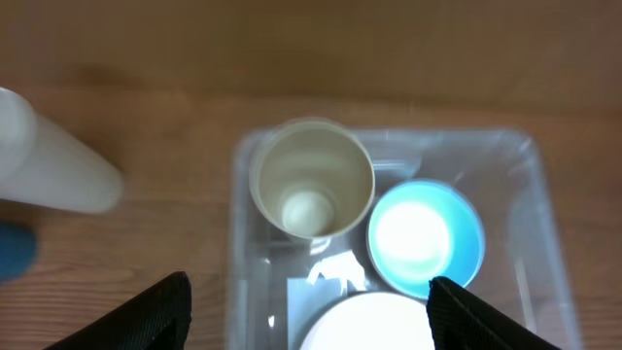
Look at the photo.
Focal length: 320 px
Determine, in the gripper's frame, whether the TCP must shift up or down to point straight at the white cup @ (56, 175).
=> down
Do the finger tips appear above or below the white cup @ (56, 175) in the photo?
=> below
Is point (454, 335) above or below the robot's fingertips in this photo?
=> below
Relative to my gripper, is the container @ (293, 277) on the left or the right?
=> left
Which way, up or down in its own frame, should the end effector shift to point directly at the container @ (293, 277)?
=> down
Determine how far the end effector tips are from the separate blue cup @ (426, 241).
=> roughly 307 mm
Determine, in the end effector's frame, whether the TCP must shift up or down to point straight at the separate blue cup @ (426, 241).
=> down
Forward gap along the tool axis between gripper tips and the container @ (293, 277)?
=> roughly 215 mm
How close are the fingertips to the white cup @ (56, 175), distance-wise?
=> roughly 308 mm
